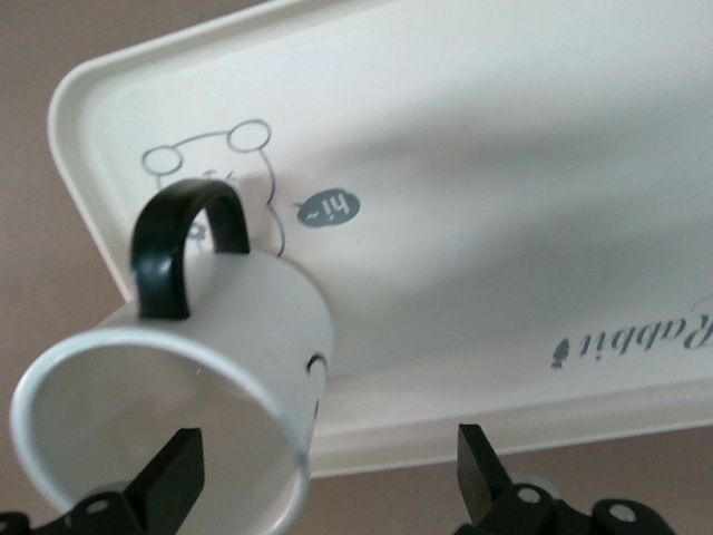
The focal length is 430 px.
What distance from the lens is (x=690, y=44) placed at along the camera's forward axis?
0.154m

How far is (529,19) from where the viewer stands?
155mm

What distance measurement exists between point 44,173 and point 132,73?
66mm

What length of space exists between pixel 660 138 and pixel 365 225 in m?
0.121

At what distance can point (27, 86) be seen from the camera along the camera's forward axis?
7.08 inches

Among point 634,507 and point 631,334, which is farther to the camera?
point 631,334

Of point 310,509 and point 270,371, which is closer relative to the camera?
point 270,371

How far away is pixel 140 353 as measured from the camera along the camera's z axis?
0.181 metres

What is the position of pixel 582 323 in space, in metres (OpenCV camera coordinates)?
(0.104, 0.024, 0.201)

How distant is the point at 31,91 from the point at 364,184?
14.6 cm

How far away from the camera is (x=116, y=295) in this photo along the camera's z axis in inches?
8.50

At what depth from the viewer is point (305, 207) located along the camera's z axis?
0.621 feet

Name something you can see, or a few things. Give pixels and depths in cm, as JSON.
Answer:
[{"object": "cup", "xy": [201, 379], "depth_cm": 21.7}, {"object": "tray", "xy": [501, 167], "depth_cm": 17.6}, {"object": "black handle", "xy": [178, 247], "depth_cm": 12.4}]

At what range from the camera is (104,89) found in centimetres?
17.6

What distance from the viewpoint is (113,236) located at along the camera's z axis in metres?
0.199

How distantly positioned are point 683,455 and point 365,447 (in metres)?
0.167

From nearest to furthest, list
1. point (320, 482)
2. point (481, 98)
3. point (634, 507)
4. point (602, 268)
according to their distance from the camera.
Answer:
point (634, 507), point (481, 98), point (602, 268), point (320, 482)

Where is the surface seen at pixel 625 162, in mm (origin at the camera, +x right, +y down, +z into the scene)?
(106, -44, 171)
